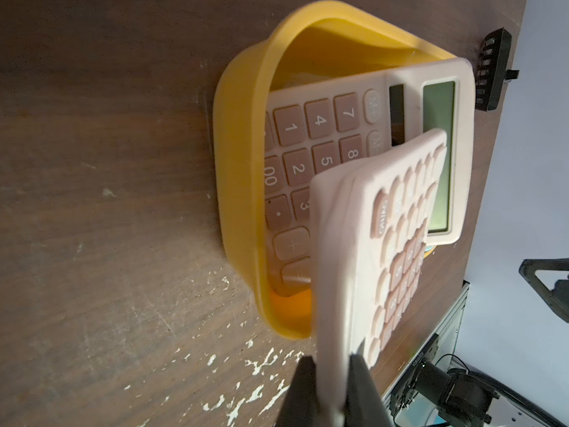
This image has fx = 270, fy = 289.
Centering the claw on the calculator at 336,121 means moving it 0.007 metres to the right and 0.066 metres up.
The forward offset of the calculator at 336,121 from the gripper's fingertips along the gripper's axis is 0.087 metres.
